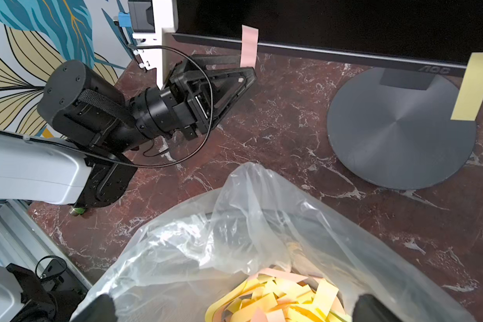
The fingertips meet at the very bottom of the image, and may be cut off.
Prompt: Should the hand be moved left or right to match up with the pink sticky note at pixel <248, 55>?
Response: Right.

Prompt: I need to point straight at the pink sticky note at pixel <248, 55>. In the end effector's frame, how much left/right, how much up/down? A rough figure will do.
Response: Right: 2 centimeters / up: 5 centimeters.

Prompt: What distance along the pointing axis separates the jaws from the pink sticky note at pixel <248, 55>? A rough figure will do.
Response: 27 centimeters.

